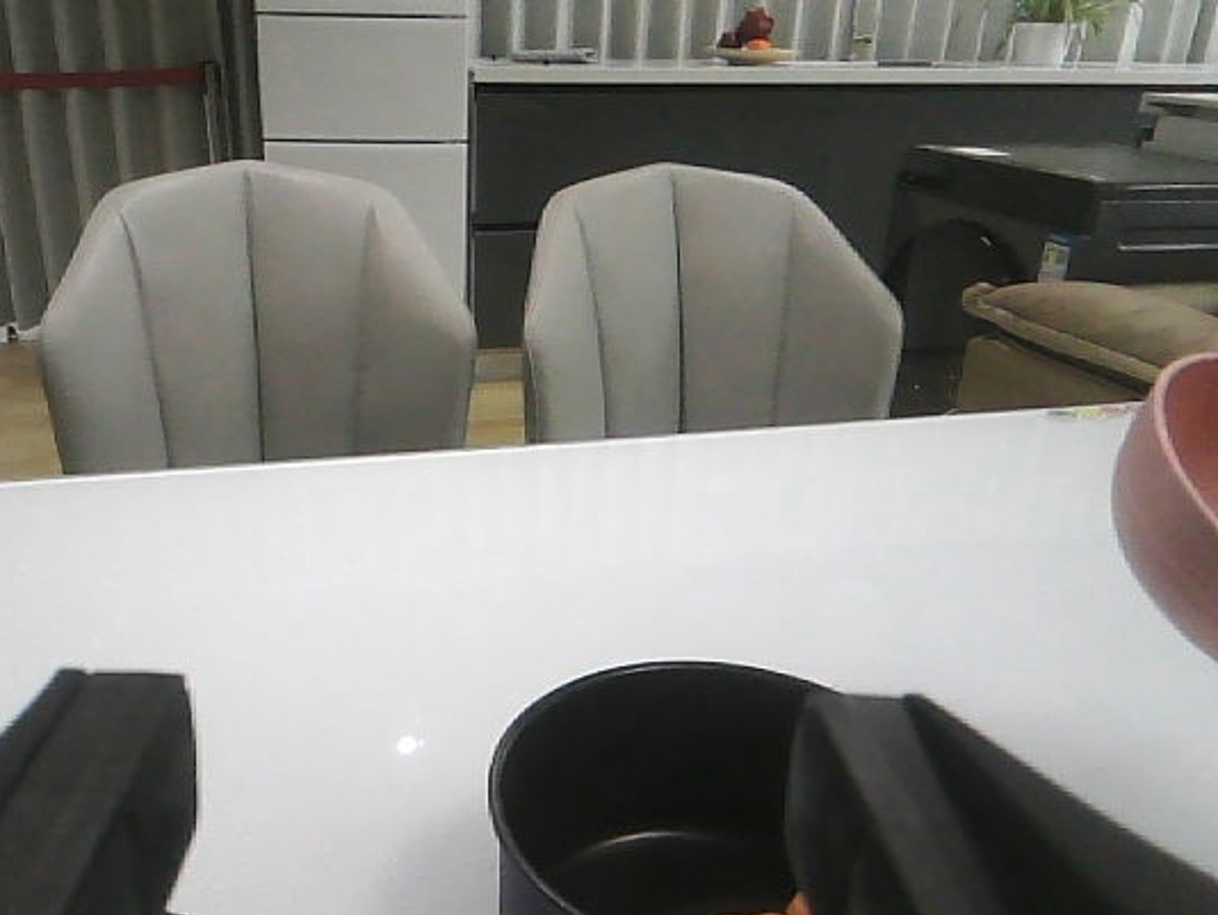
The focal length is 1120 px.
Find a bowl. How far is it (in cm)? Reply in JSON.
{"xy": [1164, 484], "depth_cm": 35.3}
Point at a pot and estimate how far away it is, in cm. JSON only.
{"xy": [637, 786], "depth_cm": 48.0}
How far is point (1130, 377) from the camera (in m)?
1.570
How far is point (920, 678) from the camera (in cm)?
62.3
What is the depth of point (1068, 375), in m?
1.680
